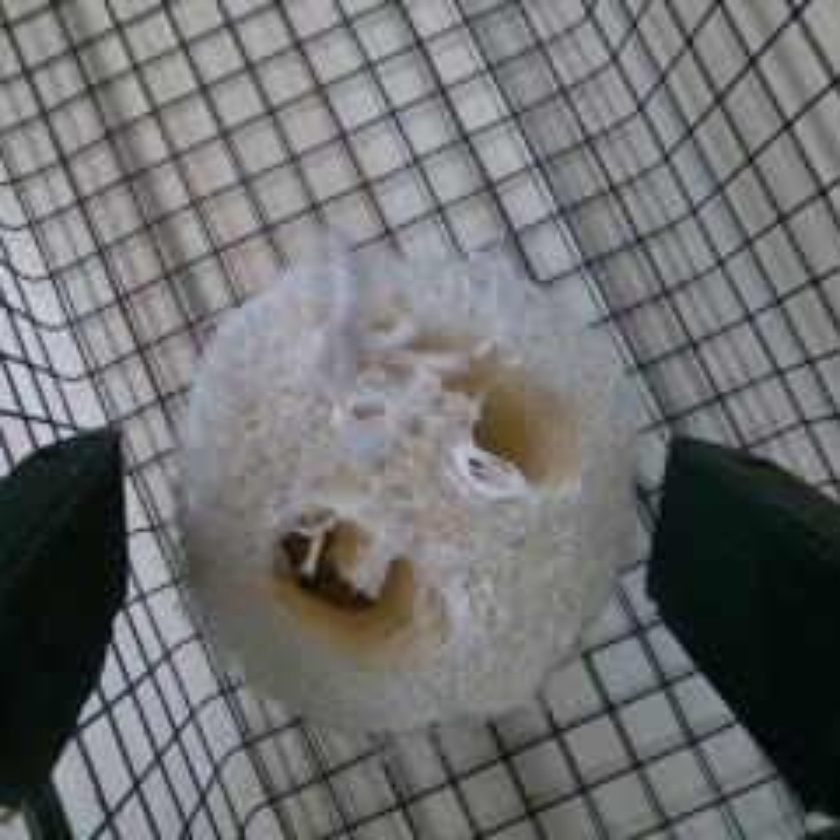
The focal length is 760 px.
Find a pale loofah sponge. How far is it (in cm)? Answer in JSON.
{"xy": [404, 498], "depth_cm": 9.4}
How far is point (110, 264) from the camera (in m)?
0.184
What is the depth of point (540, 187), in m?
0.179
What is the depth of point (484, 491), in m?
0.095
